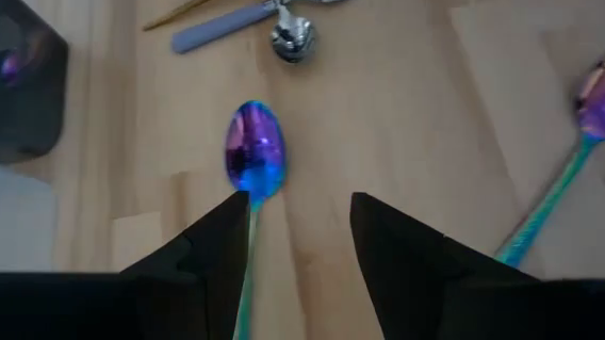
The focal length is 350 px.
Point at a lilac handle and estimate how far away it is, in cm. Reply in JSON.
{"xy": [219, 27], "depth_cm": 28.1}
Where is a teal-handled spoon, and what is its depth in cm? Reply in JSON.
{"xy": [595, 96], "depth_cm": 19.8}
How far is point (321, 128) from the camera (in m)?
0.244
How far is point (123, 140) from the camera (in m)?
0.279
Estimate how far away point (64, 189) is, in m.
0.277
